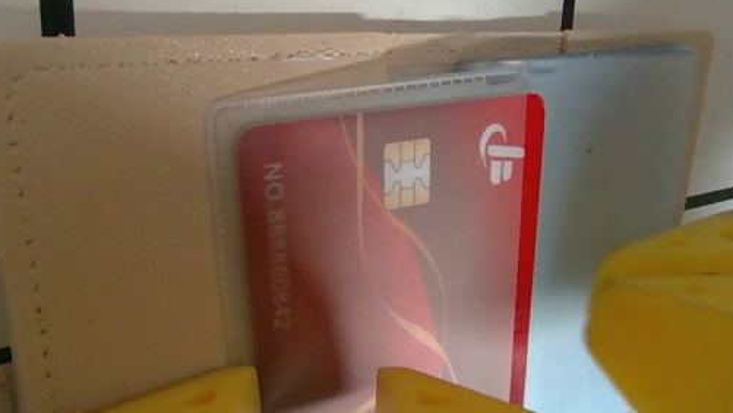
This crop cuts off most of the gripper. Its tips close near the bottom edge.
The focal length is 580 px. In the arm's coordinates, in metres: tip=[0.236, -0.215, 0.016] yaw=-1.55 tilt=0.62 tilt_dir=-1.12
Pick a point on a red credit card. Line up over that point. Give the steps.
Red credit card: pixel (389, 221)
Spot straight below the gripper: (314, 391)
Gap right in the image ≈ 0.014 m
Gap up in the image ≈ 0.027 m
Image right, in the arm's axes = (cos(yaw), sin(yaw)) = (cos(-1.55), sin(-1.55)) = (0.021, -1.000)
Image up, in the arm's axes = (-sin(yaw), cos(yaw)) = (1.000, 0.021)
Move = gap right × image right + gap up × image up = 0.014 × (0.021, -1.000) + 0.027 × (1.000, 0.021) = (0.027, -0.013) m
Goal = tip + move = (0.236, -0.215) + (0.027, -0.013) = (0.263, -0.228) m
Distance to move = √(0.027² + (-0.013)²) = 0.030 m
Already lined up (within 0.02 m)? 0.030 ≥ 0.02, so no
